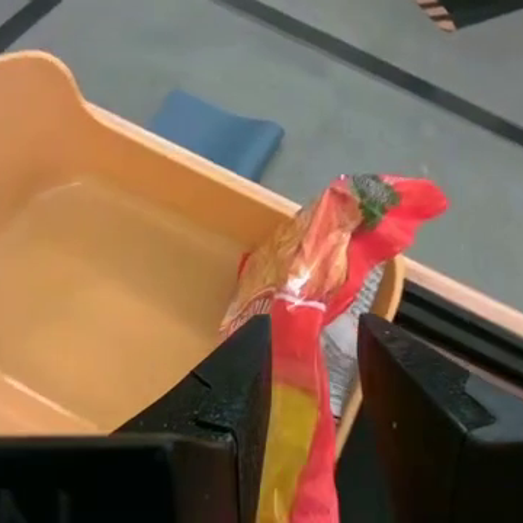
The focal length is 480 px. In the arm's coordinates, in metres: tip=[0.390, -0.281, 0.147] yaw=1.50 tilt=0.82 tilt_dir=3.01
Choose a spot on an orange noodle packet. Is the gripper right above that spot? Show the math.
Orange noodle packet: at (305, 314)
Going straight down, the gripper lands at: (316, 356)
Offset right in the image ≈ -0.003 m
Offset up in the image ≈ 0.011 m
Image right, in the arm's axes = (cos(yaw), sin(yaw)) = (cos(1.50), sin(1.50)) = (0.071, 0.997)
Image up, in the arm's axes = (-sin(yaw), cos(yaw)) = (-0.997, 0.071)
Move = offset right · image right + offset up · image up = -0.003 · (0.071, 0.997) + 0.011 · (-0.997, 0.071) = (-0.011, -0.002) m
Goal = tip + move = (0.390, -0.281) + (-0.011, -0.002) = (0.379, -0.283) m
Distance to move = √((-0.011)² + (-0.002)²) = 0.011 m
Lined up (within 0.02 m)? 0.011 < 0.02, so yes
